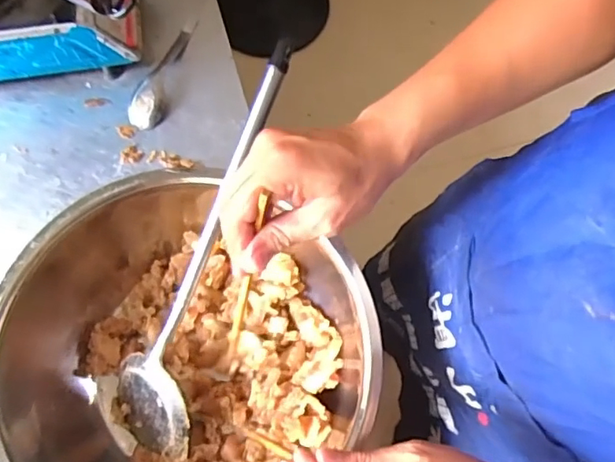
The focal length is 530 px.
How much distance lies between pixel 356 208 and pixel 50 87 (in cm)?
50.1

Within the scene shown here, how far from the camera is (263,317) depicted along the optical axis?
548 mm

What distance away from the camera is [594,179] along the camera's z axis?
30.3cm

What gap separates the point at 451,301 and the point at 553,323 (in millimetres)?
142

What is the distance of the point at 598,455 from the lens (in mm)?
351

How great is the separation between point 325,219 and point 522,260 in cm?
13.8

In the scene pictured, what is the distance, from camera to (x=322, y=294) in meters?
0.558

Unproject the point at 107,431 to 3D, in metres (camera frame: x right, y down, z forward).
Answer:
(-0.209, 0.210, 0.554)

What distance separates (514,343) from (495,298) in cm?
3.3

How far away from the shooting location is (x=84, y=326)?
0.566 meters

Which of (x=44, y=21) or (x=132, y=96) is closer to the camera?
(x=44, y=21)

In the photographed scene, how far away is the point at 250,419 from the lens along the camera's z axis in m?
0.532

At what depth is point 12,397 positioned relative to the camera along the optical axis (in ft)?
1.735

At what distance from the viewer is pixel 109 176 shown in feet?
2.064

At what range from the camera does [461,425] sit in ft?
1.909

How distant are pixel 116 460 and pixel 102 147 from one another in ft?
1.163

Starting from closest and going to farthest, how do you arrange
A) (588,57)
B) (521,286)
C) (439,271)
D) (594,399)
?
(594,399) < (521,286) < (588,57) < (439,271)

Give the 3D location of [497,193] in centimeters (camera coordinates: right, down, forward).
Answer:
(14.9, -3.0, 41.9)

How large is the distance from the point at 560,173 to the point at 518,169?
0.074 metres

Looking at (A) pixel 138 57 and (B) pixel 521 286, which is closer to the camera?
(B) pixel 521 286

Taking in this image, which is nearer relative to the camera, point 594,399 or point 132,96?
point 594,399

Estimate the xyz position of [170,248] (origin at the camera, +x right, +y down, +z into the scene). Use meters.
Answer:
(-0.157, 0.020, 0.605)

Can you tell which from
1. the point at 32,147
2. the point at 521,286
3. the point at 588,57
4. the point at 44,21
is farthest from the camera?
the point at 32,147
